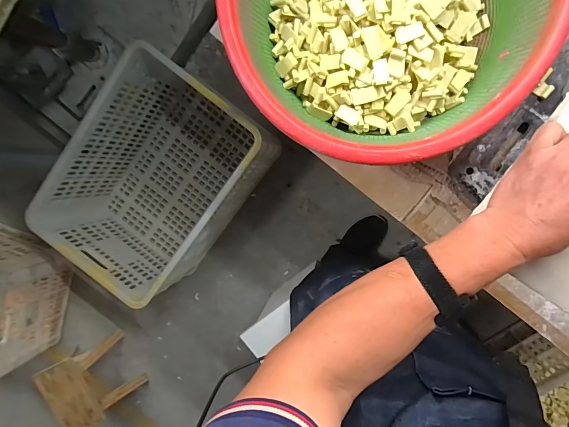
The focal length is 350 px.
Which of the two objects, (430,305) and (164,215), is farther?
(164,215)

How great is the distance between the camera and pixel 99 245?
3.692 feet

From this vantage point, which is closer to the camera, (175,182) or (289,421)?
(289,421)

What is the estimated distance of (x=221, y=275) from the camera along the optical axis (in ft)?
4.295

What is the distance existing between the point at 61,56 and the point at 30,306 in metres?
0.800

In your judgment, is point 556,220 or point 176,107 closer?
point 556,220

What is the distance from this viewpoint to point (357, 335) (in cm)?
28.1

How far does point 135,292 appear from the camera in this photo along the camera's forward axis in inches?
40.60

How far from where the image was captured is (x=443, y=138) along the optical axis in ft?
1.415

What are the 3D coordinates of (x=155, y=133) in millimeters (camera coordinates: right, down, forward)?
(-432, -268, 1237)

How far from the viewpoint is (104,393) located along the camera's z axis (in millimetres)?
1262

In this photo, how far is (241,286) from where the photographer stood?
1.249 metres

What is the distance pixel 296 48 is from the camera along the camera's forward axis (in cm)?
54.3

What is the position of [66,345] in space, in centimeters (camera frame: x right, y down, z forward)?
(-88.5, 54.0, 151.2)

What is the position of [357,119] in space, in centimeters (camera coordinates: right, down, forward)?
(11.1, -14.0, 52.4)

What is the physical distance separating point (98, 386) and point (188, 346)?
0.303m

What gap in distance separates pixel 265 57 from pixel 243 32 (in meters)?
0.060

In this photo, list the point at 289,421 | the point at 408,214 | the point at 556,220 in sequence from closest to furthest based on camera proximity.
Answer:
the point at 289,421 → the point at 556,220 → the point at 408,214

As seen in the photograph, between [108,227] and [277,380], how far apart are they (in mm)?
1110

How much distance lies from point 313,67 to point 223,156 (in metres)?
0.735

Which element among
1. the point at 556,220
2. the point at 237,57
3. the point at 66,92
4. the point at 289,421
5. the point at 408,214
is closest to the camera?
the point at 289,421

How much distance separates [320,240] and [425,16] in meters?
0.833

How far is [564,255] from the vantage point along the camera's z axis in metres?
0.336
